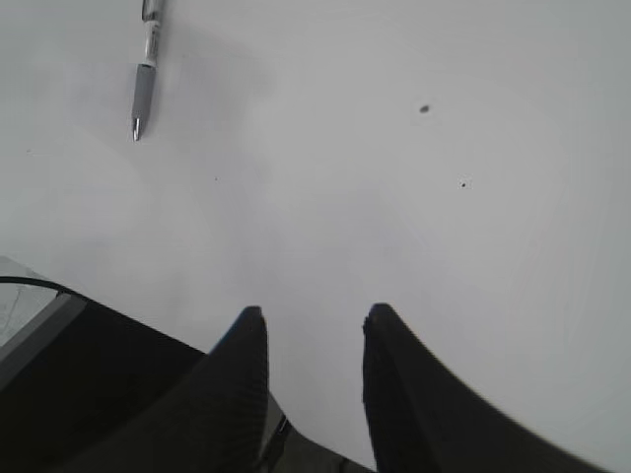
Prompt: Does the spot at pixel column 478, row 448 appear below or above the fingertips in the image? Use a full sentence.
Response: The spot at pixel column 478, row 448 appears below the fingertips in the image.

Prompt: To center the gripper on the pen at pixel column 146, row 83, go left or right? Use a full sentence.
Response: Relative to my fingers, the pen at pixel column 146, row 83 is on my left.

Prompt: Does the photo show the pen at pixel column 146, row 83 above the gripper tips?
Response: Yes.

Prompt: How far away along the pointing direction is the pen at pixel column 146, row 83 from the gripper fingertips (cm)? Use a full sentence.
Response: Moving straight along its axis, the tool tip reaches the level of the pen at pixel column 146, row 83 after 27.1 centimetres.

